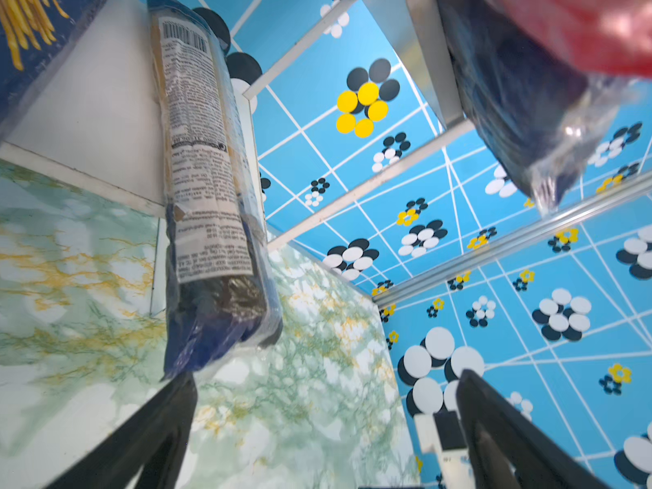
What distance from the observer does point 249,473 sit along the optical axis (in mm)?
317

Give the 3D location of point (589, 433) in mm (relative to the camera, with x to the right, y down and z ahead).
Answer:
(506, 340, 551)

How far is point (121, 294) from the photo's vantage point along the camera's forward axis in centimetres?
27.8

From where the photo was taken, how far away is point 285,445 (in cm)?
37.3

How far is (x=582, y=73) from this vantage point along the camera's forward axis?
6.2 centimetres

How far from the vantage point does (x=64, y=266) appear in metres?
0.248

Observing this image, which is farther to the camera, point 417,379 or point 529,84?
point 417,379

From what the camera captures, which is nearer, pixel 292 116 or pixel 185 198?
pixel 185 198

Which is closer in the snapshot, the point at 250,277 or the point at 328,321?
the point at 250,277

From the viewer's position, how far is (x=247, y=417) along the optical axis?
0.342m

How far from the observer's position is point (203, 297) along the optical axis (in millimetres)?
132

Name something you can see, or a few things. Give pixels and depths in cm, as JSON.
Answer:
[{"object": "shelf", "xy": [98, 106], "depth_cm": 15.4}, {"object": "printed bag", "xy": [208, 203], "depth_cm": 15.4}]

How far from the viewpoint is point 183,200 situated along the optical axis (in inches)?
5.93

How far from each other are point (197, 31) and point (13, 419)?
30.0cm

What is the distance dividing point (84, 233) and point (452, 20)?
344 mm

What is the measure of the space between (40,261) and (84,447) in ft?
0.480

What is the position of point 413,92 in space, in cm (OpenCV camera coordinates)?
(13.9, -22.6, 42.2)

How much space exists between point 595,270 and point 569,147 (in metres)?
0.752
